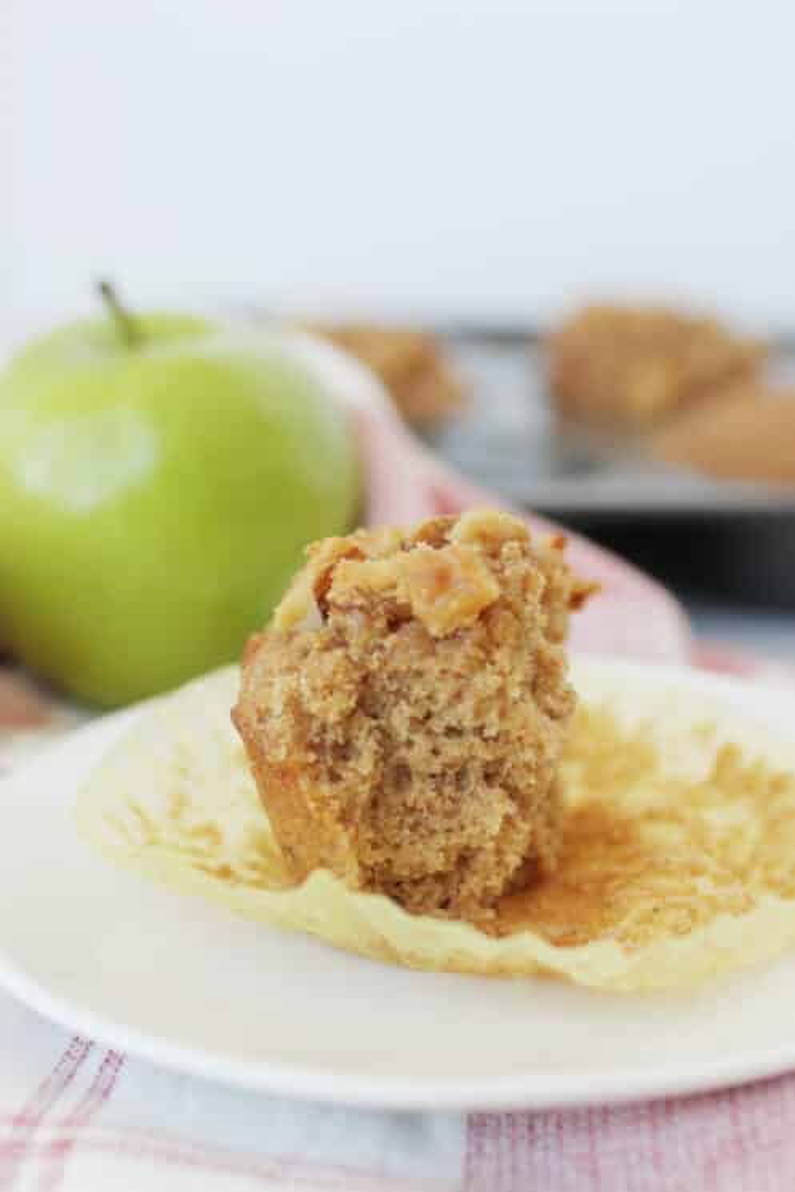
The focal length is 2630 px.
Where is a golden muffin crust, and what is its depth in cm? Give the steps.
Pixel: (418, 709)
Endpoints: (389, 895), (447, 517)
Size in pixels = √((447 - 389)² + (895 - 517)²) = 382 px
Real size ≈ 6.0 cm
Distance from the camera = focal length · real size / size in pixels = 2630 · 6.0 / 382 = 41.3 cm
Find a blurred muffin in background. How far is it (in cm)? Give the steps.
Pixel: (642, 364)
Endpoints: (549, 370), (765, 354)
Size in pixels = √((765 - 549)² + (370 - 354)²) = 217 px
Real size ≈ 6.6 cm
Distance from the camera = focal length · real size / size in pixels = 2630 · 6.6 / 217 = 80.0 cm
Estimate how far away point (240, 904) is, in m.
0.410
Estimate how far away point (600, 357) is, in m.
0.789
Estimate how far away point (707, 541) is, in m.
0.611
